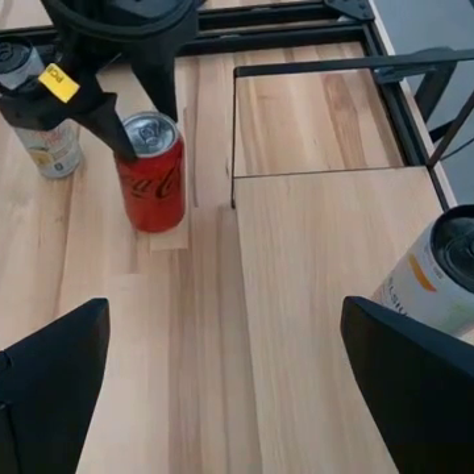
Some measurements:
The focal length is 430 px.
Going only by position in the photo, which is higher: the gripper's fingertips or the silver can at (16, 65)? The silver can at (16, 65).
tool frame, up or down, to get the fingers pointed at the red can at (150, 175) Down.
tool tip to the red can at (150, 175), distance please 11.3 in.
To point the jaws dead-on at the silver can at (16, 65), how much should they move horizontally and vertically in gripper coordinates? 6.7 in to the left, 2.6 in up.
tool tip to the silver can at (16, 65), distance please 14.7 in.
